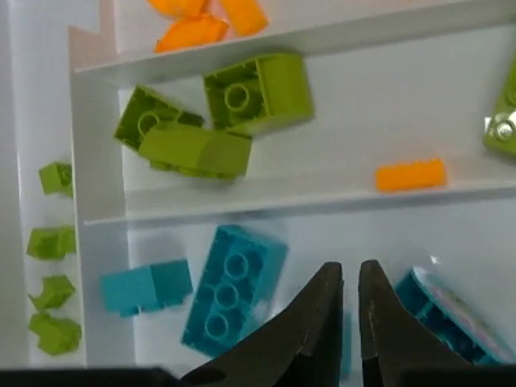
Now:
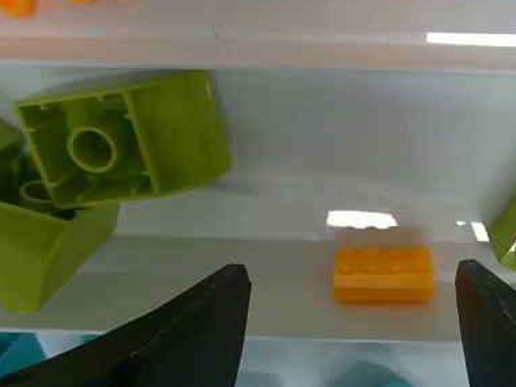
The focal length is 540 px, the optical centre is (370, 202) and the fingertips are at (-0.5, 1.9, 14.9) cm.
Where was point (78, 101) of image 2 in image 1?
[233, 70]
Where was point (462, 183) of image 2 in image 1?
[459, 112]
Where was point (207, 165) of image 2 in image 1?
[298, 101]
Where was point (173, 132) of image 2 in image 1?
[279, 80]
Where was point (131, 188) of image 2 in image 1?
[254, 115]
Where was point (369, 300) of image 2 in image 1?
[400, 185]
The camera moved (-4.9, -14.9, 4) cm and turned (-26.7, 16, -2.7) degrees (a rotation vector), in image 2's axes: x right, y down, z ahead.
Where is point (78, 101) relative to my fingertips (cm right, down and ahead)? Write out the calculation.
Same point in image 1: (233, 70)
Lens distortion: small
Without the rotation = (233, 70) rotated by (26.7, -16, 2.7) degrees = (-5, -325)
Parallax in y = -325 - 101 = -426 px
Pixels from centre = -325 - 202 = -527 px
Depth = (focal length * move down - pixels from centre * move ahead) / parallax = (540 * (-14.9) - (-527) * 4) / (-426) = (-8046 - (-2108)) / (-426) = -5938 / (-426) = 13.9 cm
Right of the camera = (x - centre x) * depth / focal length = (78 - 370) * 13.9 / 540 = -7.5 cm
Down from the camera = (y - centre y) * depth / focal length = (101 - 202) * 13.9 / 540 = -2.6 cm
From the fingertips = (right, down, depth) - fingertips = (-7.5, -2.6, 13.9) - (-0.5, 1.9, 14.9) = (-7.0, -4.5, -1.0) cm
Between the fingers? no
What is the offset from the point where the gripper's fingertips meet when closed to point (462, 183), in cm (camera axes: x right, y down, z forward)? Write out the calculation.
Same point in image 1: (459, 112)
Lens distortion: small
Without the rotation = (459, 112) rotated by (26.7, -16, 2.7) degrees = (319, -190)
Parallax in y = -190 - 183 = -373 px
Pixels from centre = -190 - 202 = -392 px
Depth = (focal length * move down - pixels from centre * move ahead) / parallax = (540 * (-14.9) - (-392) * 4) / (-373) = (-8046 - (-1568)) / (-373) = -6478 / (-373) = 17.4 cm
Right of the camera = (x - centre x) * depth / focal length = (462 - 370) * 17.4 / 540 = 3.0 cm
Down from the camera = (y - centre y) * depth / focal length = (183 - 202) * 17.4 / 540 = -0.6 cm
From the fingertips = (right, down, depth) - fingertips = (3.0, -0.6, 17.4) - (-0.5, 1.9, 14.9) = (3.5, -2.5, 2.5) cm
Between the fingers? no
